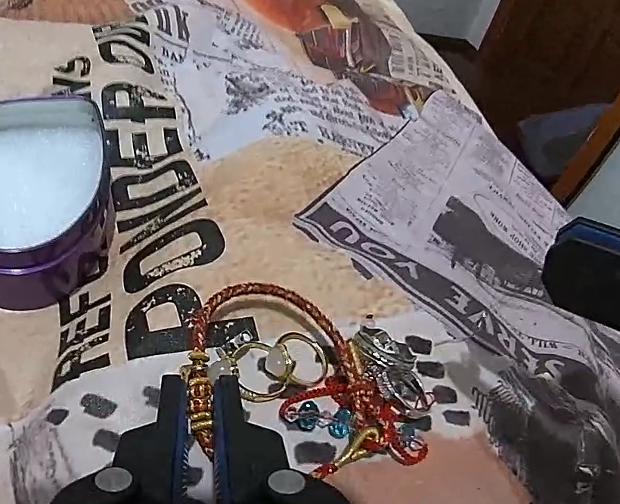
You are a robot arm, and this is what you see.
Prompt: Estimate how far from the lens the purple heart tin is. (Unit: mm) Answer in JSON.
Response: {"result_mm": 156}

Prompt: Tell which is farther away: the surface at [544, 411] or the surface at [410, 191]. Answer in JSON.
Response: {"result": "surface at [410, 191]"}

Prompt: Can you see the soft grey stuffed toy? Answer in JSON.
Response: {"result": false}

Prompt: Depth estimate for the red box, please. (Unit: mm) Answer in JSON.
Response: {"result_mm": null}

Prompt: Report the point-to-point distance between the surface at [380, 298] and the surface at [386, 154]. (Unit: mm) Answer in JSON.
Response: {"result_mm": 147}

